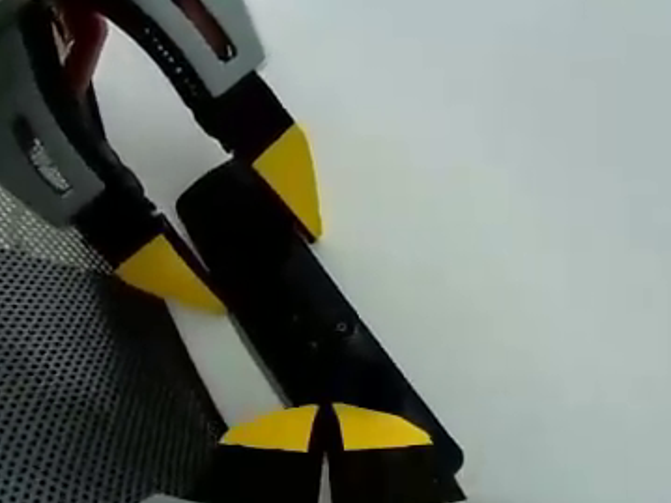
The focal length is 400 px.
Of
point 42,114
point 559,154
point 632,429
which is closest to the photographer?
point 42,114

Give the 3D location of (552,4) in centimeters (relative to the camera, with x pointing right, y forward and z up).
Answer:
(15.2, 20.3, 16.7)

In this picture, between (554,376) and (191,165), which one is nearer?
(554,376)

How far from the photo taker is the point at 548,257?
0.153 meters

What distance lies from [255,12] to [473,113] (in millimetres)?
154

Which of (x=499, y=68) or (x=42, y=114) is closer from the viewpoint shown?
(x=42, y=114)

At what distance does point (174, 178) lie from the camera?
18.1 centimetres

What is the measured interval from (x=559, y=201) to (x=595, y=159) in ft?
0.120

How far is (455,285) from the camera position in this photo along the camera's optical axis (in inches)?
6.06

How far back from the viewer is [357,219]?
16.6cm

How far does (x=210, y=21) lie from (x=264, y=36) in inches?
4.77

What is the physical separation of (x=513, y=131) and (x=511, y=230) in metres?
0.053

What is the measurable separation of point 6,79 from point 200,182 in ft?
0.357

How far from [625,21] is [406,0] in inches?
6.80

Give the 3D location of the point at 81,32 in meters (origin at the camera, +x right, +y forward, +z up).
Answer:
(-0.080, 0.091, 0.068)

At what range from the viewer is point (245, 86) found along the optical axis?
4.82 inches

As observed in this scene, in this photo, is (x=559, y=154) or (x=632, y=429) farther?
(x=559, y=154)

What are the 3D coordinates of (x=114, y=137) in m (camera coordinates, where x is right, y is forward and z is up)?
(-0.126, 0.194, 0.064)

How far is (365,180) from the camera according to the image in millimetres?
172

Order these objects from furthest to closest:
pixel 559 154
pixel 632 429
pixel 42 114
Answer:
pixel 559 154 > pixel 632 429 > pixel 42 114

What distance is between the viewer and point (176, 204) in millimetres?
177

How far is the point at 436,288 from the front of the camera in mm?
154

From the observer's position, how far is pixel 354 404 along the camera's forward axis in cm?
14.0
